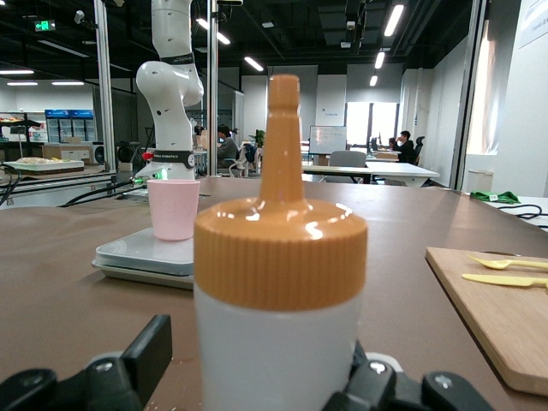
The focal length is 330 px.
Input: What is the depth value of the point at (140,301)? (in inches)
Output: 14.7 inches
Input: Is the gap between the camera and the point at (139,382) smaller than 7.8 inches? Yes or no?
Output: Yes
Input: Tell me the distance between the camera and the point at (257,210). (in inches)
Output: 3.7 inches
